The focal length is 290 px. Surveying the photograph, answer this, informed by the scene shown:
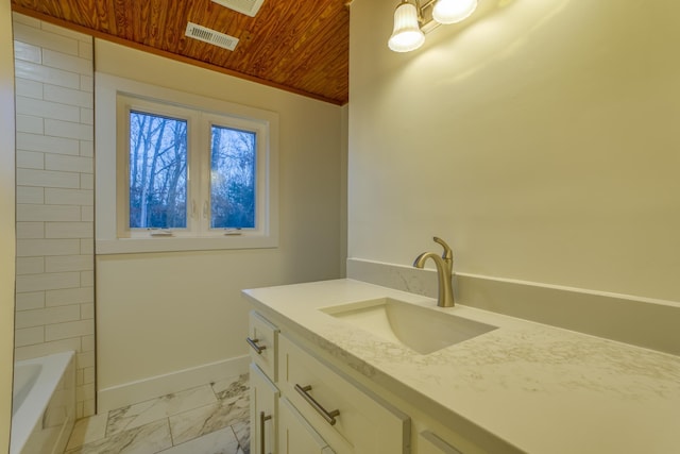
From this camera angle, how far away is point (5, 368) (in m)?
0.55

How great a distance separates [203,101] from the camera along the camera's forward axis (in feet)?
6.59

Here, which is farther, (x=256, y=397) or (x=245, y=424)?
(x=245, y=424)

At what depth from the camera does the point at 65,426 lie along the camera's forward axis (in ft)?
4.78

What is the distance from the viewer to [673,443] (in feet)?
1.14

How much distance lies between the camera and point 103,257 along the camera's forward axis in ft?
5.65

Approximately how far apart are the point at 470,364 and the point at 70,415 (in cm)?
208

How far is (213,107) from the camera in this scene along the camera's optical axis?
2045 mm

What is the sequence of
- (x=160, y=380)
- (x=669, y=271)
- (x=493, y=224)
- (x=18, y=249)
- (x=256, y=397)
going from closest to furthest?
(x=669, y=271)
(x=493, y=224)
(x=256, y=397)
(x=18, y=249)
(x=160, y=380)

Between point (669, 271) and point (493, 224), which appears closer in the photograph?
point (669, 271)

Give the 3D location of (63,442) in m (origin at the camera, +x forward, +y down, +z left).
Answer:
(1.42, 1.05, 1.34)

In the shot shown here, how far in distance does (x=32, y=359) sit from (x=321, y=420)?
70.6 inches

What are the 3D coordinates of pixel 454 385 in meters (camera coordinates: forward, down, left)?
(0.48, 0.26, -0.19)

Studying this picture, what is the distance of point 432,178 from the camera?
112cm

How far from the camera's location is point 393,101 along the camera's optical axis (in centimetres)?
129

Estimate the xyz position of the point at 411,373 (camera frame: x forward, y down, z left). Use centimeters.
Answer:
(52, 26, -13)

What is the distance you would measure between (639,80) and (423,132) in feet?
1.99

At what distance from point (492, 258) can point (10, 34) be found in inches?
50.9

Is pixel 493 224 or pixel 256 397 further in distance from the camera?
pixel 256 397

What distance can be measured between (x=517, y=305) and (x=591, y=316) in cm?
17

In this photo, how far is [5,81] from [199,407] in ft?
6.01

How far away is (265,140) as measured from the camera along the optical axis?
7.57 feet

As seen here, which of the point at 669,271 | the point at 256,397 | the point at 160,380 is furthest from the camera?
the point at 160,380
